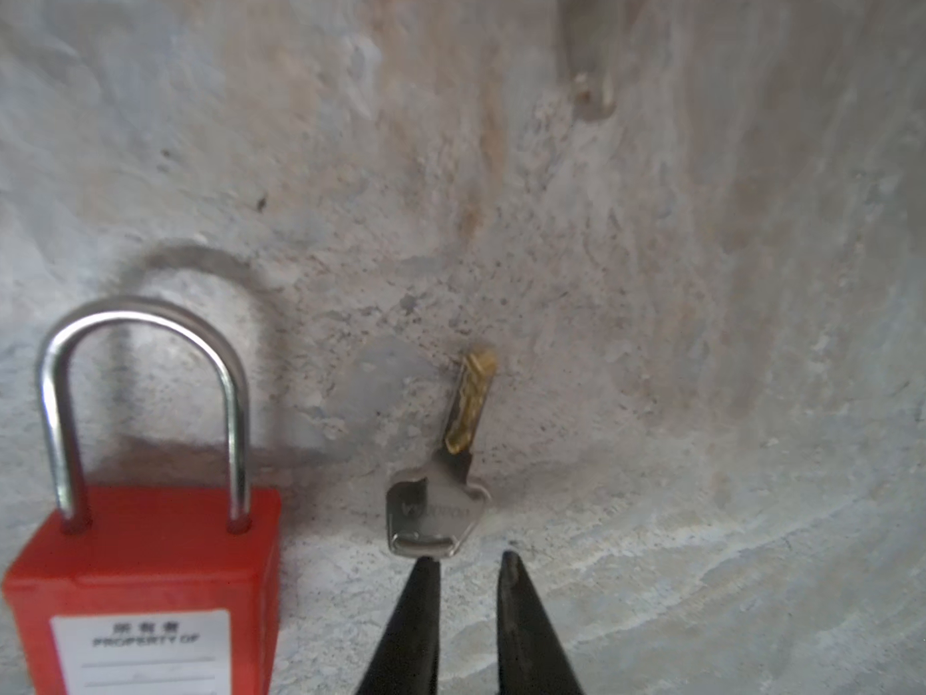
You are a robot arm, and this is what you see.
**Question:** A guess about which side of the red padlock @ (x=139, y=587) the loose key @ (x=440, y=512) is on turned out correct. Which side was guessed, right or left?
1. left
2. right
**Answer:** 2

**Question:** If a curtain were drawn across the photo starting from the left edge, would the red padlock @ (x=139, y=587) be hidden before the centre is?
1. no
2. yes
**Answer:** 2

